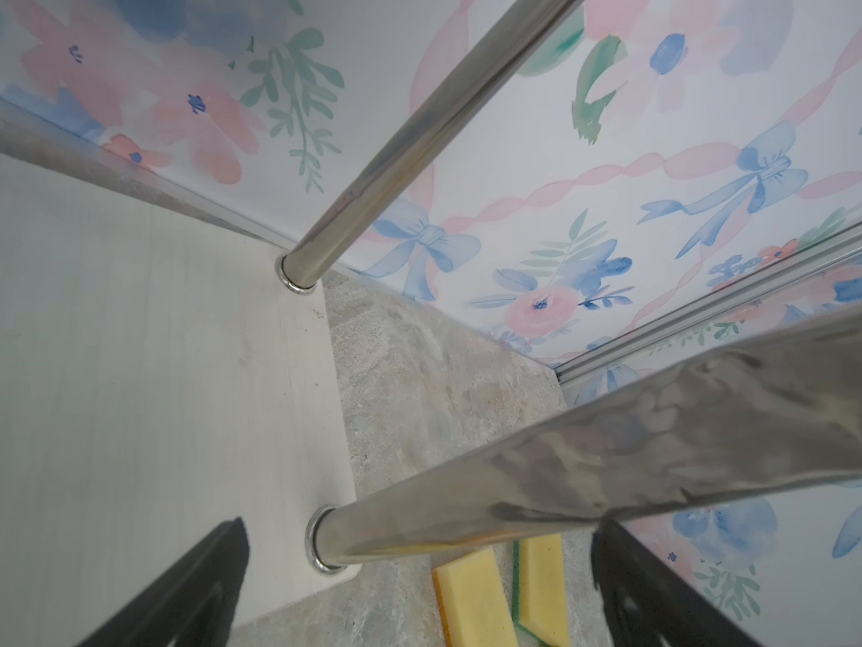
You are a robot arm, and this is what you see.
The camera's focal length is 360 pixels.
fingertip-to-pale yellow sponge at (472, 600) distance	26cm
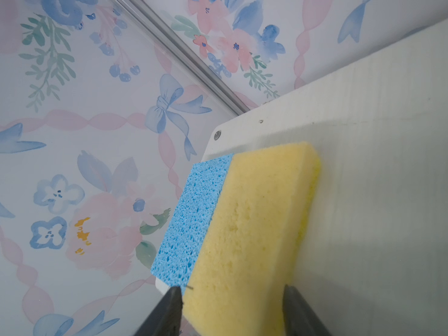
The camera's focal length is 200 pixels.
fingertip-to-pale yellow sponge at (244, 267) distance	2cm
